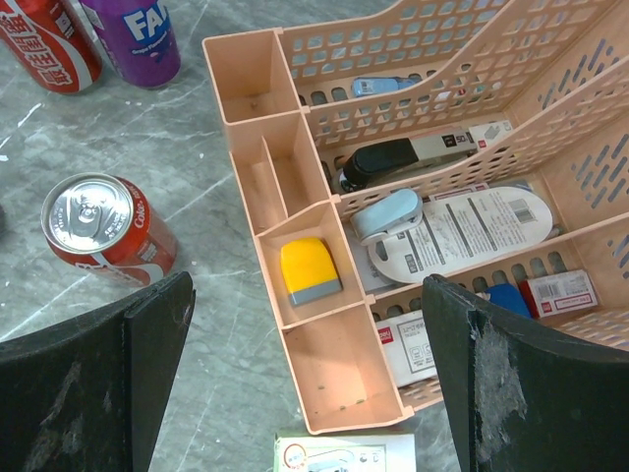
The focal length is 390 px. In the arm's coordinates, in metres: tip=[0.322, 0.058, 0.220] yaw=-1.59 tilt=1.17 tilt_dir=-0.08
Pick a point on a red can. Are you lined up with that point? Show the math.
Red can: pixel (101, 225)
Spot straight below the gripper: (287, 314)
Offset right in the picture ≈ -0.122 m
Offset up in the picture ≈ 0.046 m
Picture right, in the arm's axes = (cos(yaw), sin(yaw)) = (cos(-1.59), sin(-1.59)) = (-0.019, -1.000)
Picture up, in the arm's axes = (-sin(yaw), cos(yaw)) = (1.000, -0.019)
Move = offset right × picture right + offset up × picture up = -0.122 × (-0.019, -1.000) + 0.046 × (1.000, -0.019) = (0.048, 0.121) m
Target = tip + move = (0.322, 0.058) + (0.048, 0.121) = (0.370, 0.179) m
Distance to move = √(0.048² + 0.121²) = 0.130 m
Lined up (within 0.02 m)? 0.130 ≥ 0.02, so no
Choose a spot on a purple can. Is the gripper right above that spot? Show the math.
Purple can: pixel (134, 29)
Spot straight below the gripper: (287, 314)
Offset right in the picture ≈ -0.136 m
Offset up in the picture ≈ 0.224 m
Picture right, in the arm's axes = (cos(yaw), sin(yaw)) = (cos(-1.59), sin(-1.59)) = (-0.019, -1.000)
Picture up, in the arm's axes = (-sin(yaw), cos(yaw)) = (1.000, -0.019)
Move = offset right × picture right + offset up × picture up = -0.136 × (-0.019, -1.000) + 0.224 × (1.000, -0.019) = (0.227, 0.132) m
Target = tip + move = (0.322, 0.058) + (0.227, 0.132) = (0.549, 0.190) m
Distance to move = √(0.227² + 0.132²) = 0.263 m
Lined up (within 0.02 m)? 0.263 ≥ 0.02, so no
